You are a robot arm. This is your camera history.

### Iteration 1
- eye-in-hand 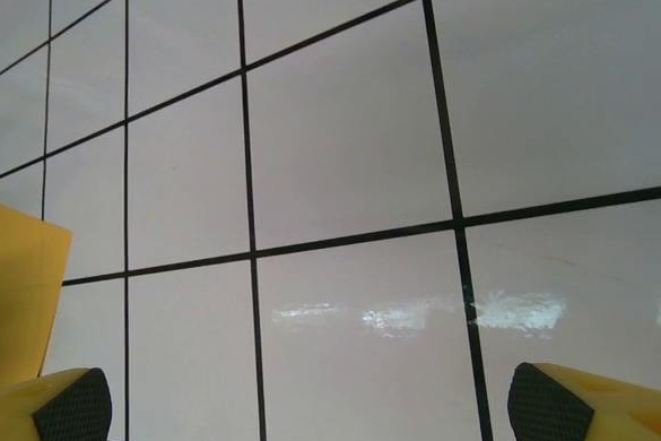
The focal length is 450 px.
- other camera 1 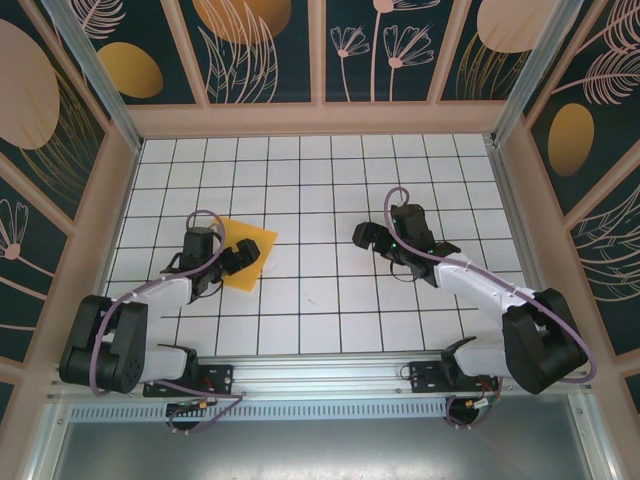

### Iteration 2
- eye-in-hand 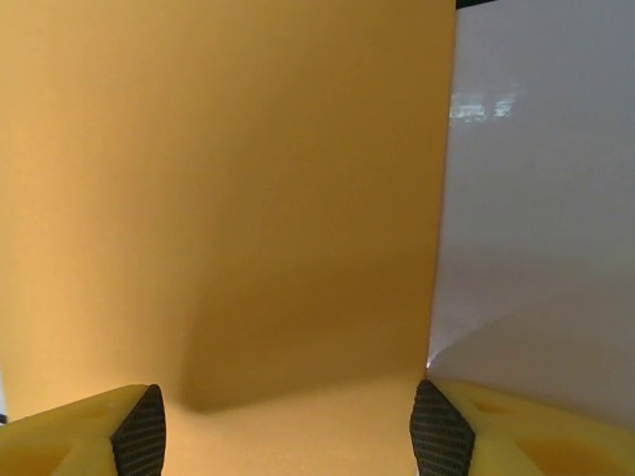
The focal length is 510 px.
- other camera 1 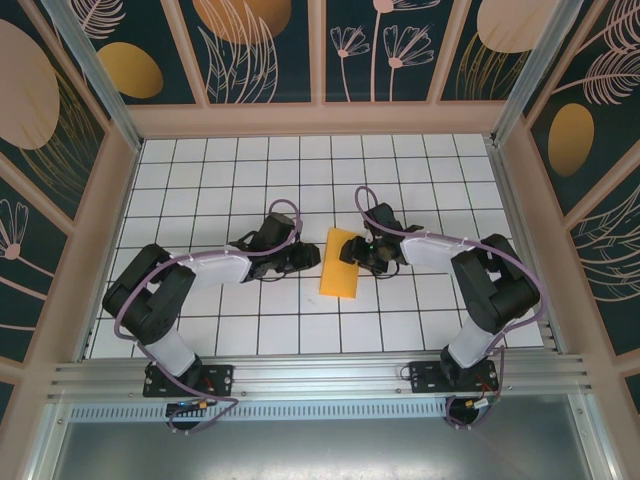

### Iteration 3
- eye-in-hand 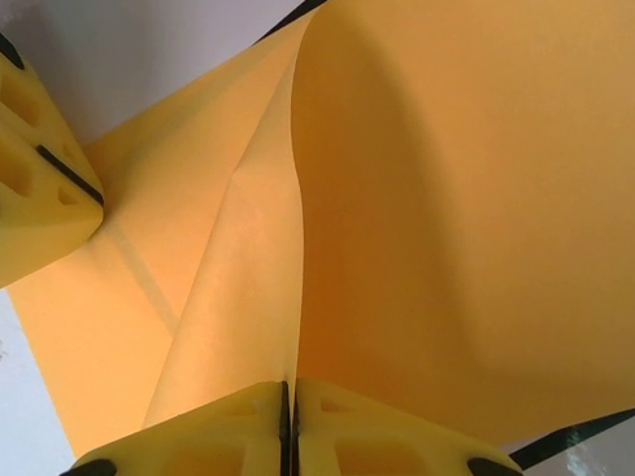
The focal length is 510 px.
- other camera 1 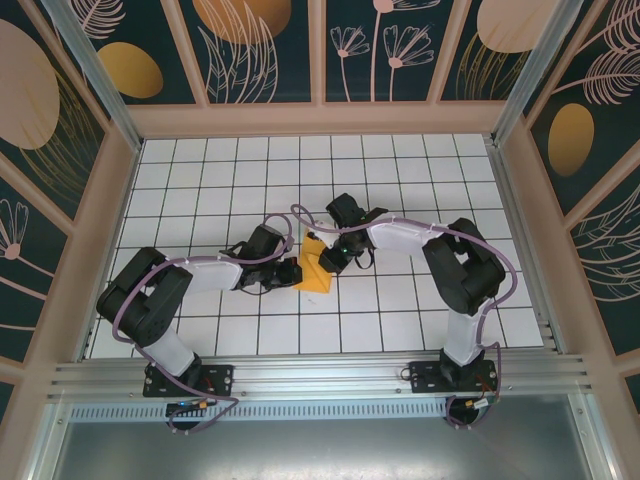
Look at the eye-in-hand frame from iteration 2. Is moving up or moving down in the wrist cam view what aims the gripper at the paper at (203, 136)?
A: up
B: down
A

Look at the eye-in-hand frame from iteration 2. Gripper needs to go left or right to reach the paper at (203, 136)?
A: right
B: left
B

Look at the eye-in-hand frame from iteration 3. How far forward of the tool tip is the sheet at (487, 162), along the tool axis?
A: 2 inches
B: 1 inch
B

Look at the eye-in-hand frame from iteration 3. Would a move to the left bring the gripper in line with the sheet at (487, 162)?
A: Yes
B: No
B

